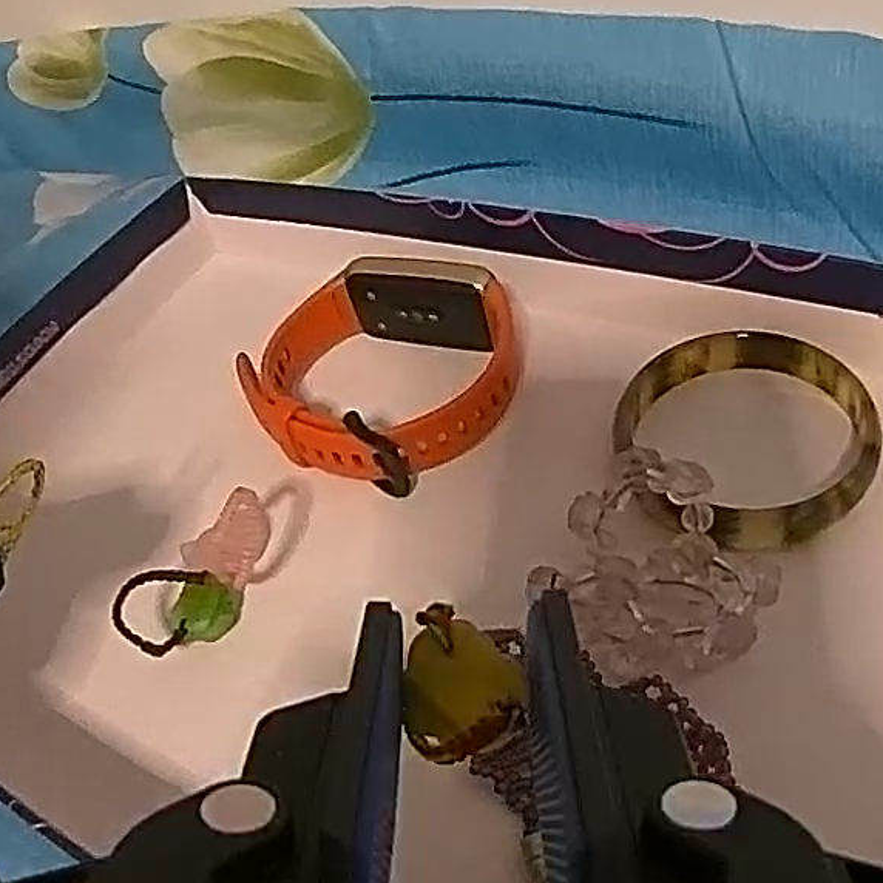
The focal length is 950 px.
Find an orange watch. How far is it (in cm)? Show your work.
Location: (395, 300)
Opposite edges: (287, 456), (501, 282)
Apparent span = sqrt((501 - 287)^2 + (456 - 282)^2) = 276 px
Actual span ≈ 6.7 cm
Distance = focal length * actual span / apparent span = 950 * 6.7 / 276 = 23.1 cm
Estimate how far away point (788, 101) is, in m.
0.269
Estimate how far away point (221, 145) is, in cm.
40.5
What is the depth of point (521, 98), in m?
0.317
